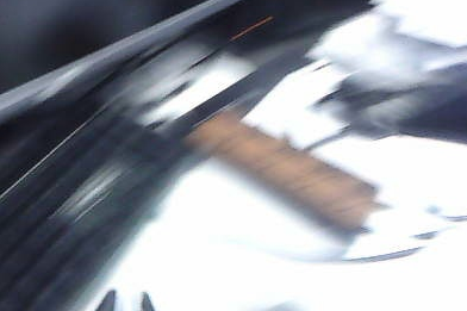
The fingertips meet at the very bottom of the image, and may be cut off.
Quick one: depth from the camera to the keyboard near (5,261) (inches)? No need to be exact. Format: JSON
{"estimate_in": 16}
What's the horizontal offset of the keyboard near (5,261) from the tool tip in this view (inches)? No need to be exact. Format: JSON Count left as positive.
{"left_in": 5}
